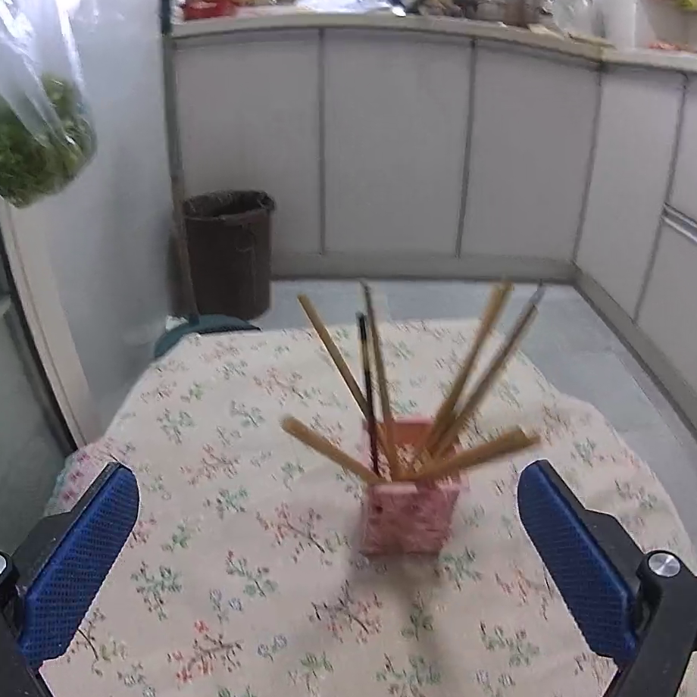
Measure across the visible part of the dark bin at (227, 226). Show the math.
Real span ≈ 20.0 cm
Edge pixels: (189, 255), (270, 255)
Apparent span = 270 - 189 = 81 px
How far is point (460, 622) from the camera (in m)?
0.307
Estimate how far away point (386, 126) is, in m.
1.154
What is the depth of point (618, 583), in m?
0.062
